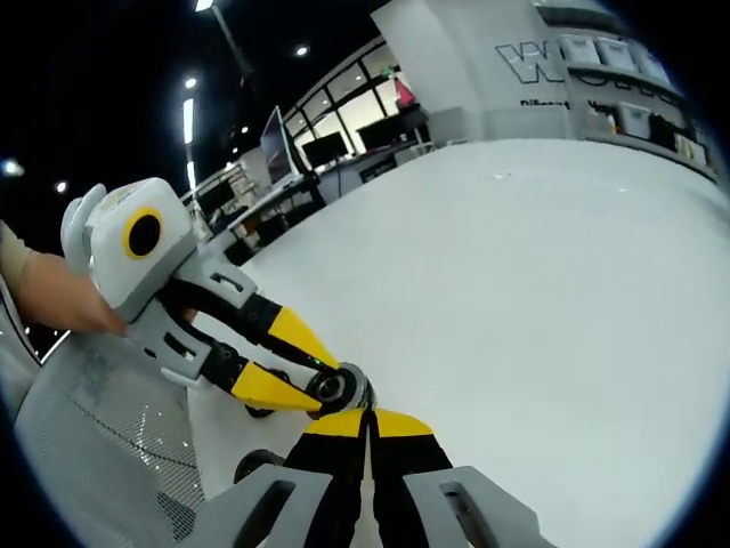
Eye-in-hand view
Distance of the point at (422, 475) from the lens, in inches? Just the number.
2.0
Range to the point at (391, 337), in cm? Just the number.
17.4
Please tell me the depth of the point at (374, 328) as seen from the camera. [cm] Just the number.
18.8
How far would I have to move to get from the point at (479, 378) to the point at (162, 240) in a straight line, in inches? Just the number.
7.7
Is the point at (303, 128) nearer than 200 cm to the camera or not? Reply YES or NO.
NO.
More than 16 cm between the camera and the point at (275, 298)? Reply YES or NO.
YES.
